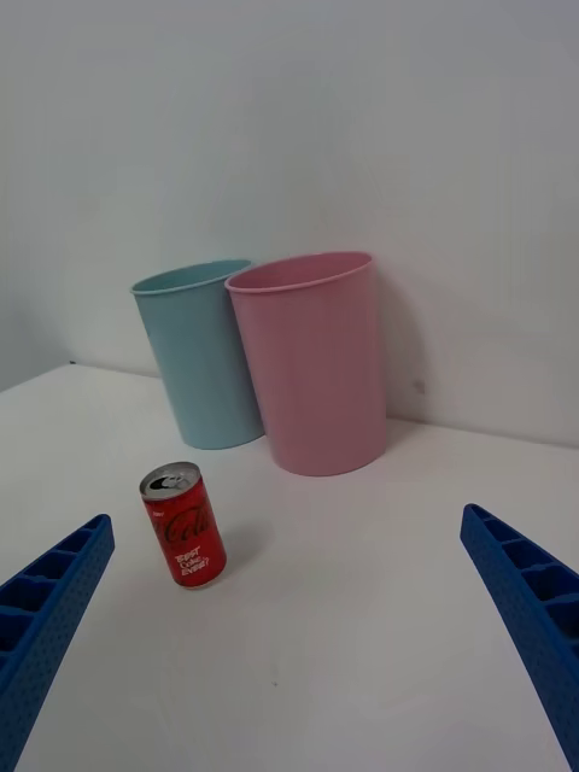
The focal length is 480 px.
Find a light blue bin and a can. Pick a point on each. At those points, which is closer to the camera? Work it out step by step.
Light blue bin: pixel (202, 354), depth: about 58.5 cm
Can: pixel (185, 524), depth: about 39.2 cm
Depths: 39.2 < 58.5
Closer: can
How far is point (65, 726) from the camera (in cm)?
32.9
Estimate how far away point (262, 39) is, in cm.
51.6
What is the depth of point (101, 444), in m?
0.719
